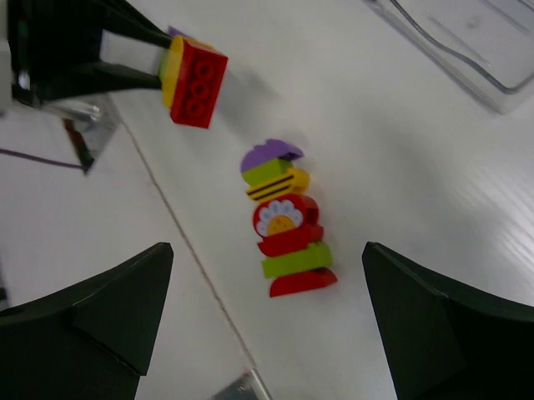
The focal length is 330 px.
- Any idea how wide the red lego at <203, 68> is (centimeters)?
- ~3.4 cm
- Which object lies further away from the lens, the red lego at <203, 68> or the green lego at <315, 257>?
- the green lego
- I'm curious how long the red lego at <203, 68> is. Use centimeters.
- ~6.4 cm
